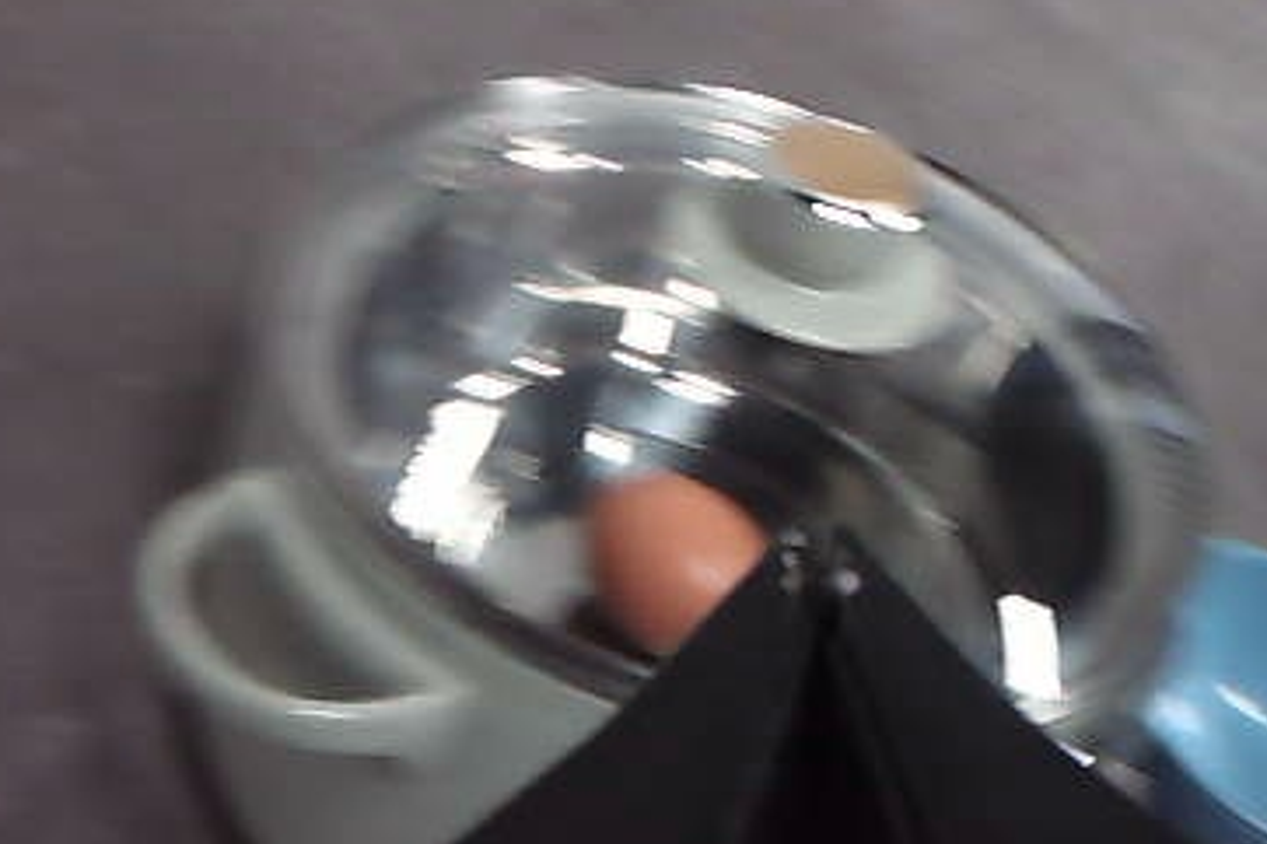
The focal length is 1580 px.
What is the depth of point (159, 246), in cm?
57.0
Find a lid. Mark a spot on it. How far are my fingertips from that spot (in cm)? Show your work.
Where the fingertips would meet: at (816, 583), depth ≈ 13.3 cm
Lid: at (568, 285), depth ≈ 45.6 cm
Forward = object depth − fingertip depth = 45.6 − 13.3 = 32.3 cm
Right of the fingertips ≈ -7.1 cm
Down from the fingertips ≈ -2.0 cm
Straight-line distance = √(forward² + right² + down²) = √(32.3² + (-7.1)² + (-2.0)²) = 33.1 cm
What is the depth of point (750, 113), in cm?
47.9
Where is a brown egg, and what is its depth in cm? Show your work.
Pixel: (677, 541)
Opposite edges: (602, 606), (713, 490)
Span in pixels = √((713 − 602)² + (606 − 490)²) = 161 px
Physical span ≈ 4.1 cm
Distance = focal length × physical span / span in pixels = 1580 × 4.1 / 161 = 40.2 cm
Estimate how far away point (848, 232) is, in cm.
35.7
